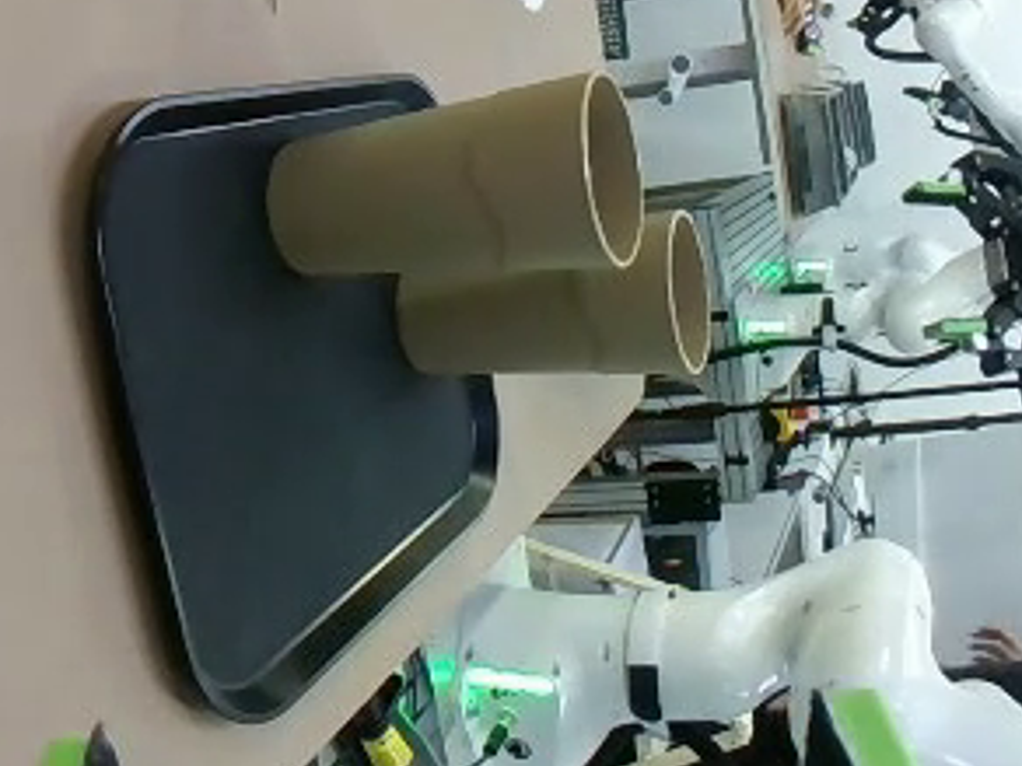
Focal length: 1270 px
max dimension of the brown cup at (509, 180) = 6.7 inches
